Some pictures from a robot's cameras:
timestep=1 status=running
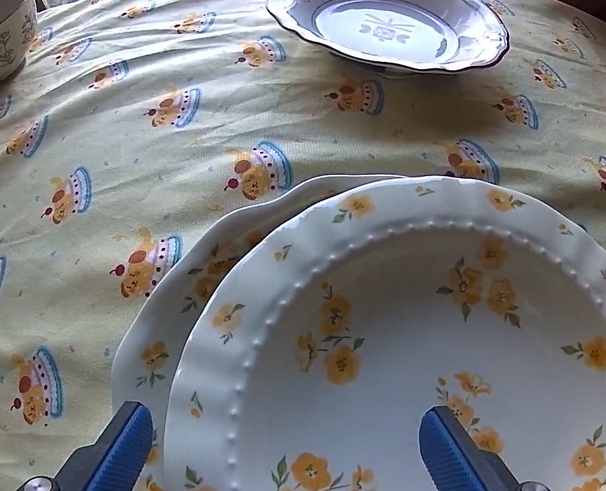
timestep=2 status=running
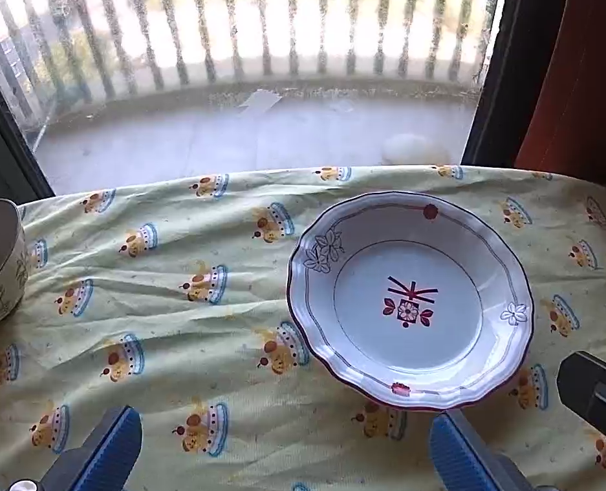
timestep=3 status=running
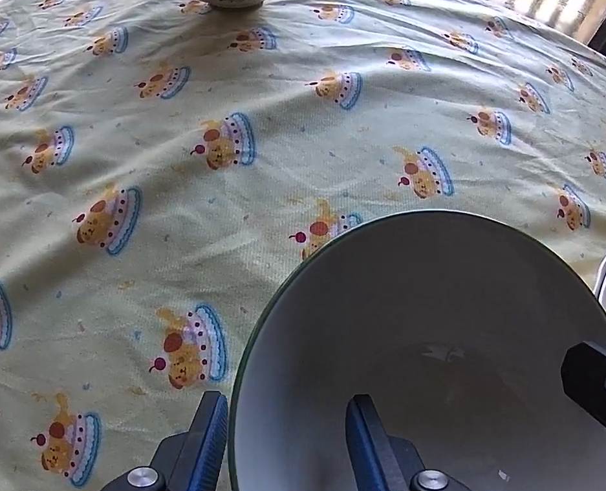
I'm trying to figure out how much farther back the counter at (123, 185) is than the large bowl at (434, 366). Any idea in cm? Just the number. 6.9
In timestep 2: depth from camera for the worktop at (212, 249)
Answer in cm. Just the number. 32.1
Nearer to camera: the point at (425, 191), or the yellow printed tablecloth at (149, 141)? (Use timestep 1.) point at (425, 191)
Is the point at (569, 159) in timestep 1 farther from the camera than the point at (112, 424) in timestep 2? yes
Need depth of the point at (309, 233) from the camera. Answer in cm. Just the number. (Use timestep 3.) 20.1
